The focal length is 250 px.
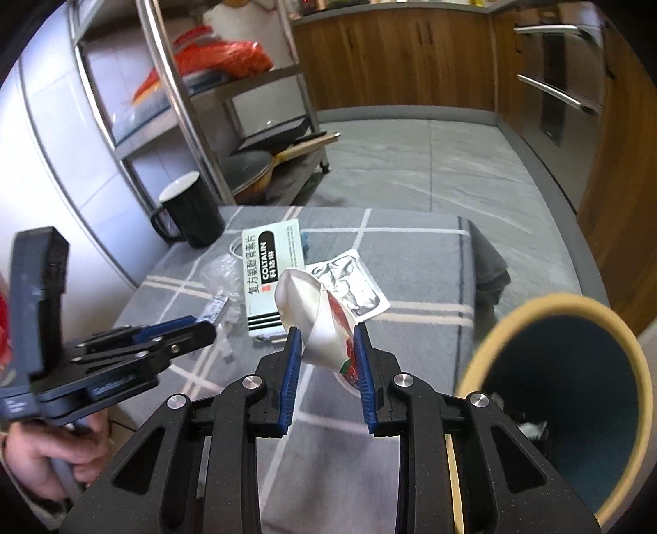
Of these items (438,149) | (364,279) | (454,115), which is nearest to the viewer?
(364,279)

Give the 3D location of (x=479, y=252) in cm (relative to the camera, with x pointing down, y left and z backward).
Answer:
(-2.8, -21.9, -32.1)

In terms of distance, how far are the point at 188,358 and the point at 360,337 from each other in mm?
245

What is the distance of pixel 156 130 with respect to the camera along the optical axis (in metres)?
0.356

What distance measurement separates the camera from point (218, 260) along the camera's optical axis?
0.912ft

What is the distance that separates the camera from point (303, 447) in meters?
0.171

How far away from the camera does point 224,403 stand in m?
0.064

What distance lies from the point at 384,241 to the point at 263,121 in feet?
3.436

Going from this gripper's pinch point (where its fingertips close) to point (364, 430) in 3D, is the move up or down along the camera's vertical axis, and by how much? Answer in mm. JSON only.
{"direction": "down", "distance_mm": 91}

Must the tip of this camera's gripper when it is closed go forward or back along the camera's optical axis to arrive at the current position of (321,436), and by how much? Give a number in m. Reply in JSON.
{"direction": "forward", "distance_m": 0.047}

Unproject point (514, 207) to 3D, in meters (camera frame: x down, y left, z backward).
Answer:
(-0.203, -0.584, -0.622)

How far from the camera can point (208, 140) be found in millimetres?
792

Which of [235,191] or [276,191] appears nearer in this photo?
[235,191]

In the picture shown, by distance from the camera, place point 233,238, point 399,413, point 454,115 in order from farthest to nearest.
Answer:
1. point 454,115
2. point 233,238
3. point 399,413

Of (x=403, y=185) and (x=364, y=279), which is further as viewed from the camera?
(x=403, y=185)

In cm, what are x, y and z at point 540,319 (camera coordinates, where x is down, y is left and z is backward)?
(4.4, -19.4, -16.8)

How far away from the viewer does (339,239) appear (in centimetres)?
33.2

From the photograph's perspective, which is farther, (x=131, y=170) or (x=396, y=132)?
(x=396, y=132)

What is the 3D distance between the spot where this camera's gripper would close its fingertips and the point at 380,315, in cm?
12.5

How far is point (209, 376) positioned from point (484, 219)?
2.416 ft

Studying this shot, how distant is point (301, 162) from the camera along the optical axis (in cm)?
80.5

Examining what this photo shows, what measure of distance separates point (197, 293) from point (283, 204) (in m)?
0.426

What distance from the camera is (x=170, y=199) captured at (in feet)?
1.046

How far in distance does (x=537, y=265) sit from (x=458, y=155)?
629mm

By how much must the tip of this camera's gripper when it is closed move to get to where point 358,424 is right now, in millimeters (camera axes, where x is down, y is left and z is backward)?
(88, -22, -48)

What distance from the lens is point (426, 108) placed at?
1.192m

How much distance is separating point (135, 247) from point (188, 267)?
1.365 ft
